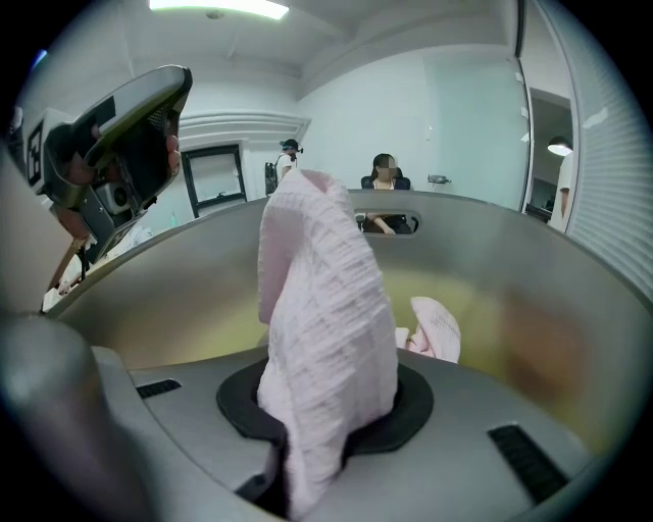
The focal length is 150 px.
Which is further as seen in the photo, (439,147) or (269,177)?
(269,177)

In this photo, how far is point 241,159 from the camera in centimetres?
213.9

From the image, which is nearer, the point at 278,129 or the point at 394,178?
the point at 394,178

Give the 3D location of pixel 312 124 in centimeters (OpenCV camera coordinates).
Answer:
(-23.9, -228.1, 207.4)

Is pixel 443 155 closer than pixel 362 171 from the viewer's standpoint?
Yes

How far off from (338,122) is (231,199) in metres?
2.143

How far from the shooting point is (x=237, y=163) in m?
2.179

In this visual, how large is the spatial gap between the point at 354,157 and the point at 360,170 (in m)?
0.209

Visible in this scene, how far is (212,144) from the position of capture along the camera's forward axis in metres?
1.734

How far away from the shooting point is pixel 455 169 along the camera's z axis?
3.484 feet

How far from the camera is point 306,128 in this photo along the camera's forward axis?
7.224 ft

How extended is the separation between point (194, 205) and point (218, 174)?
2.136 feet

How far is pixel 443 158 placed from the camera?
3.612ft

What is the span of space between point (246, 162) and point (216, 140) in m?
0.598

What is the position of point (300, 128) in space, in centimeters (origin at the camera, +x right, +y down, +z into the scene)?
(-47.9, -239.8, 226.5)

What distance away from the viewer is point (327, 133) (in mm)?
1961

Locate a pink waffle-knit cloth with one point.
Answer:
(324, 306)

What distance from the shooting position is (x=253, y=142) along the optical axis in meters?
2.047
